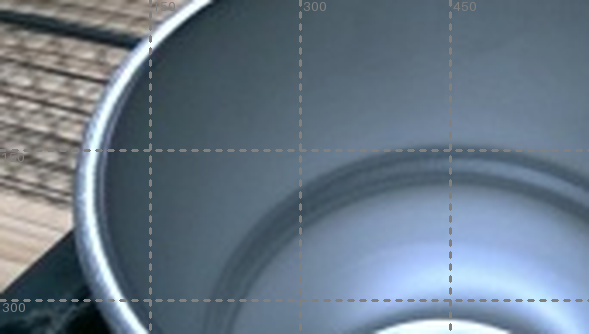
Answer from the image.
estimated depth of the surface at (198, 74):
8.7 centimeters.
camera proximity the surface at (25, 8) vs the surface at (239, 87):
The surface at (239, 87).
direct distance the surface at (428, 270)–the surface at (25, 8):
31.2 centimeters.
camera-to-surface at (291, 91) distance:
9.7 centimeters.
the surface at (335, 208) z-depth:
11.2 centimeters.
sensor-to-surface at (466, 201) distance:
11.4 centimeters.
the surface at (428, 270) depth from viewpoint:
12.2 centimeters.
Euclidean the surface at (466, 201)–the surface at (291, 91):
3.5 centimeters.
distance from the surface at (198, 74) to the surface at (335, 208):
3.4 centimeters.
